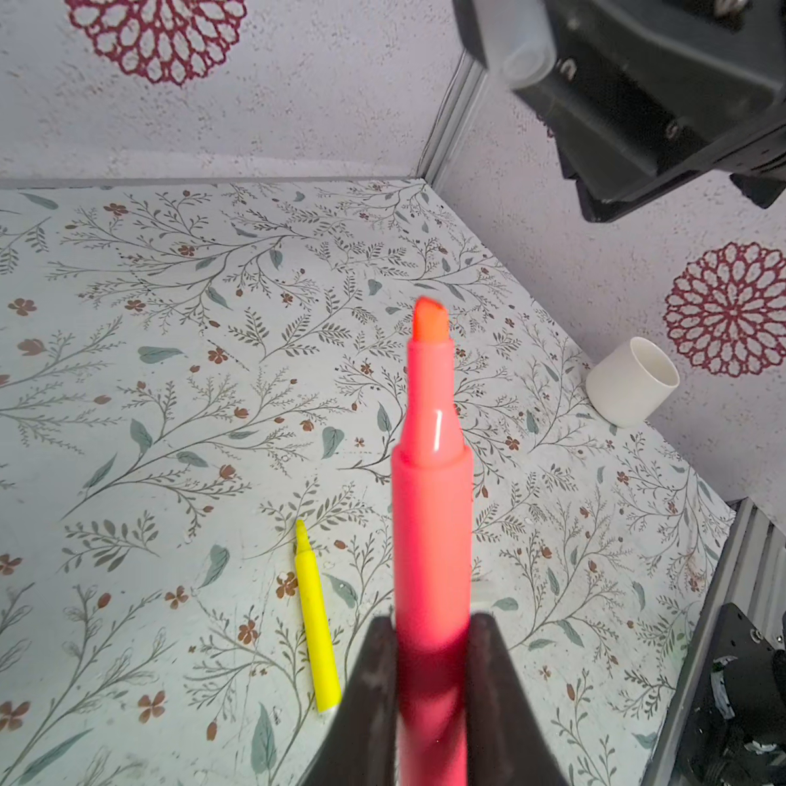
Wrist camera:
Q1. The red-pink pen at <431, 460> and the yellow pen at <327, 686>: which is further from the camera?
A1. It would be the yellow pen.

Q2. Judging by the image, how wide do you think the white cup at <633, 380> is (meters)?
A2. Best guess: 0.117 meters.

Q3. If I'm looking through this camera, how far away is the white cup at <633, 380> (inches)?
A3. It's about 22.2 inches away.

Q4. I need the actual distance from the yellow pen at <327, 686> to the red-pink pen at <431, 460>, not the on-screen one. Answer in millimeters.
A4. It comes to 271 millimeters.

